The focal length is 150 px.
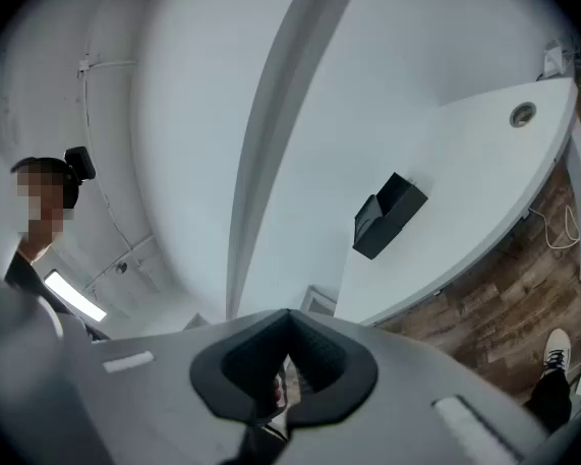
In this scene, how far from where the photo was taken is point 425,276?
0.224 meters

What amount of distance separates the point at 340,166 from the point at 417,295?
626mm

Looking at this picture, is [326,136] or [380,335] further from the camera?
[326,136]

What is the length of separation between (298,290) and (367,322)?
3.434 ft

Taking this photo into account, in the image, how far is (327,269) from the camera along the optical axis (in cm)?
105.1

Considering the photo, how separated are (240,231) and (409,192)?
1.094 meters

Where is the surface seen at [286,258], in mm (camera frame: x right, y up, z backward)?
(-31, -203, -1165)

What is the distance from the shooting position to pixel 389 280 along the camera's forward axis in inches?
12.82

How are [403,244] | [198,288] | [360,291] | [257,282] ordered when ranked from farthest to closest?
[198,288]
[257,282]
[360,291]
[403,244]

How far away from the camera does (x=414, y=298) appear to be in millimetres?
236

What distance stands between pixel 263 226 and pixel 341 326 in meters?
1.036

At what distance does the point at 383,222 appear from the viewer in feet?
1.277

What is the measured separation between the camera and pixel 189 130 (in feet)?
2.394

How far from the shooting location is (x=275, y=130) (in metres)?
0.705

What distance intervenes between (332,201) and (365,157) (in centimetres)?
27.7

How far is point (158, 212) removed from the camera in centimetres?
147.5

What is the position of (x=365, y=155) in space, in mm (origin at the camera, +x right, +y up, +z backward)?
(337, 348, -611)

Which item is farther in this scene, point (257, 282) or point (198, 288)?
point (198, 288)

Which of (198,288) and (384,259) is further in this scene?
(198,288)

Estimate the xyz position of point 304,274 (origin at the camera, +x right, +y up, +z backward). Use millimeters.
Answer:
(112, -326, -1170)

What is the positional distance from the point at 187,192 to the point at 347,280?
3.977 ft

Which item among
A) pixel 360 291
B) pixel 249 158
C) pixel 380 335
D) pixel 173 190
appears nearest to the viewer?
pixel 380 335

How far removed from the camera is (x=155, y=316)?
7.569 ft
